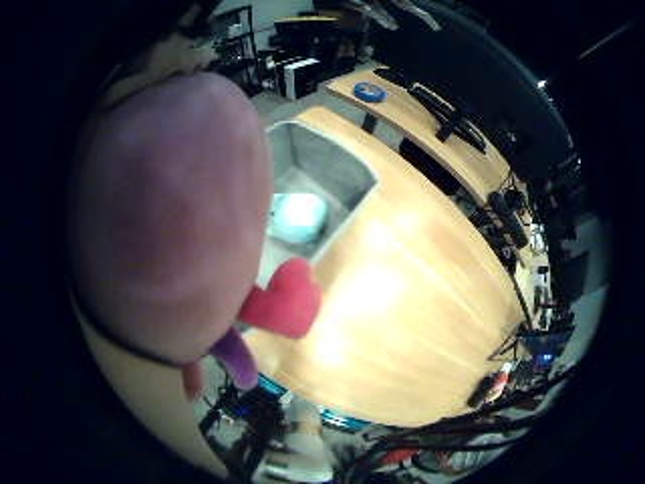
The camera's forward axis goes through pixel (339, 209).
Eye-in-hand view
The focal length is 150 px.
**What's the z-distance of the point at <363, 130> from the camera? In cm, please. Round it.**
92 cm

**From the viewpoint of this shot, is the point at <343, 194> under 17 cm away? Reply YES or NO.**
NO

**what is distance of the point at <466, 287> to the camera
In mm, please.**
369 mm

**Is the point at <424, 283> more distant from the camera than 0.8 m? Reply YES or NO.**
NO

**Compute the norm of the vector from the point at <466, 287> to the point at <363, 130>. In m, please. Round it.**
1.04 m

